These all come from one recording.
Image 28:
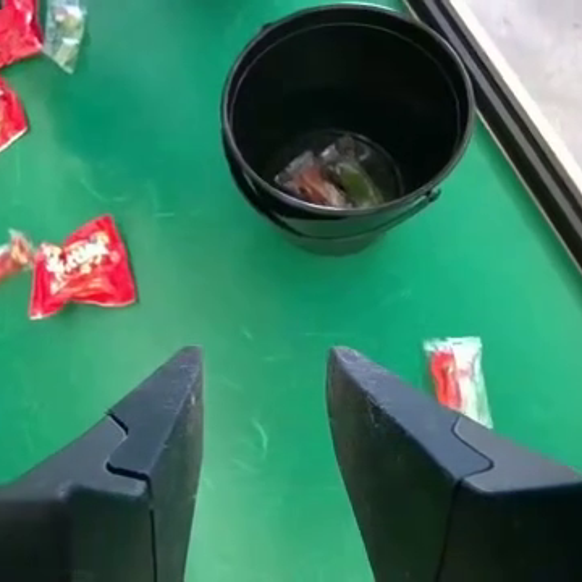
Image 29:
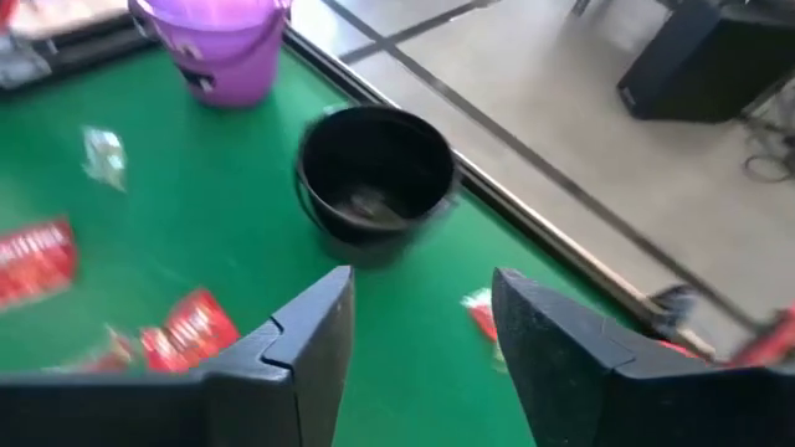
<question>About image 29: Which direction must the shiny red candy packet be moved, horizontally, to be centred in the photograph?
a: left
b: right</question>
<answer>b</answer>
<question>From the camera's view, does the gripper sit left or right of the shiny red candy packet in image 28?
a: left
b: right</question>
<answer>b</answer>
